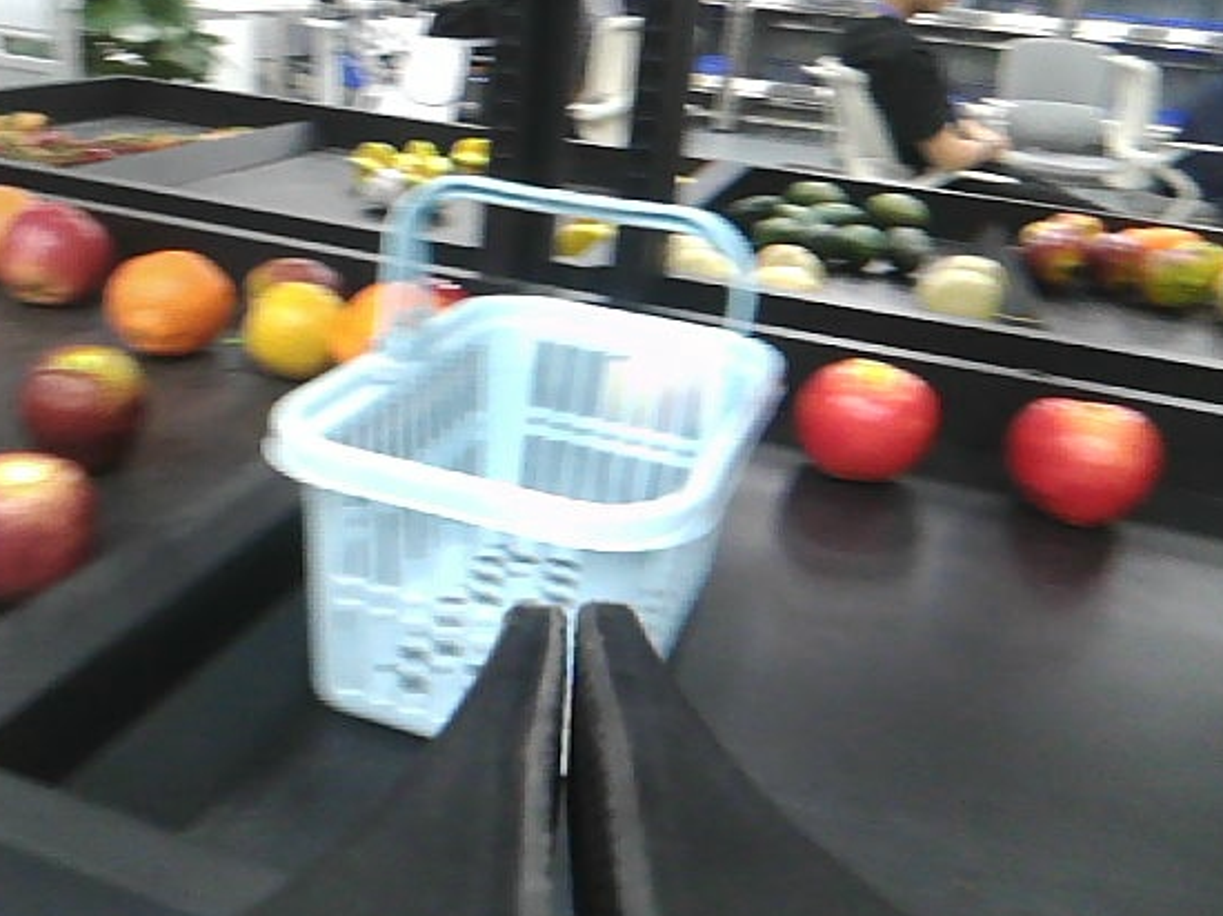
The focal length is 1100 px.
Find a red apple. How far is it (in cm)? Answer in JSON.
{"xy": [868, 416], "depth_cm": 81.8}
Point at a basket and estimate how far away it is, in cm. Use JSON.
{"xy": [541, 450], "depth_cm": 72.4}
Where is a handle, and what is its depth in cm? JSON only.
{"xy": [412, 212], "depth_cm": 57.7}
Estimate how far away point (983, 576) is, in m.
0.739
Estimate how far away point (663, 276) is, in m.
1.080
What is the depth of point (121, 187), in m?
1.282
